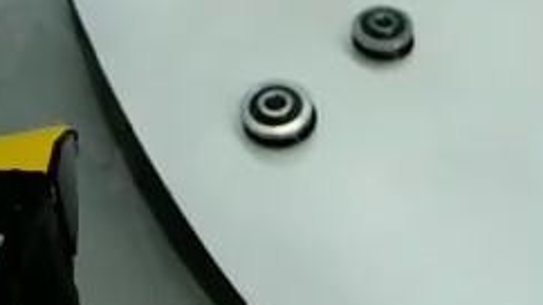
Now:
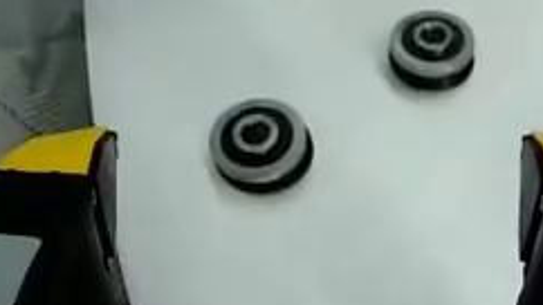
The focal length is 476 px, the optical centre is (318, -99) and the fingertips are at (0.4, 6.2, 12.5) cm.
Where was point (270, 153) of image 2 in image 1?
[288, 116]
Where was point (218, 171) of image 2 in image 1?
[247, 133]
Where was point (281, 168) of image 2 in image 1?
[297, 126]
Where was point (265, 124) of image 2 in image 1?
[282, 96]
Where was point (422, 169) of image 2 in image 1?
[395, 115]
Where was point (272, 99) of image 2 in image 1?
[281, 79]
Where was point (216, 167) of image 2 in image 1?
[245, 130]
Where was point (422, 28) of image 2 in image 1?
[375, 17]
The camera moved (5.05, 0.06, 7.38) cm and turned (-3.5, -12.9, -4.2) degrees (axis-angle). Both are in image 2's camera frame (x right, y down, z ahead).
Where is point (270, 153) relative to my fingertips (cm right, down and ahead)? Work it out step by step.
Match in image 1: (288, 116)
Lens distortion: large, but it mostly cancels out here
Without the rotation = (288, 116) rotated by (3.5, 12.9, 4.2) degrees = (381, 84)
Disparity in x = 381 - 270 = 111 px
Pixels from centre = 381 - 318 = 63 px
Depth = (focal length × move right - pixels from centre × move ahead) / disparity = (476 × 5.05 - 63 × 7.38) / 111 = (2403.8 - 464.94) / 111 = 1938.86 / 111 = 17.5 cm
Right of the camera ≈ -2.0 cm
Down from the camera ≈ 10.3 cm
Offset = (right, down, depth) - fingertips = (-2.0, 10.3, 17.5) - (0.4, 6.2, 12.5) = (-2.4, 4.1, 5.0) cm
Between the fingers? no
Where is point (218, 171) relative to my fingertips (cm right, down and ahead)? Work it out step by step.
Match in image 1: (247, 133)
Lens distortion: large, but it mostly cancels out here
Without the rotation = (247, 133) rotated by (3.5, 12.9, 4.2) degrees = (340, 94)
Disparity in x = 340 - 218 = 122 px
Pixels from centre = 340 - 318 = 22 px
Depth = (focal length × move right - pixels from centre × move ahead) / disparity = (476 × 5.05 - 22 × 7.38) / 122 = (2403.8 - 162.36) / 122 = 2241.44 / 122 = 18.4 cm
Right of the camera ≈ -4.4 cm
Down from the camera ≈ 12.0 cm
Offset = (right, down, depth) - fingertips = (-4.4, 12.0, 18.4) - (0.4, 6.2, 12.5) = (-4.8, 5.8, 5.9) cm
Between the fingers? no
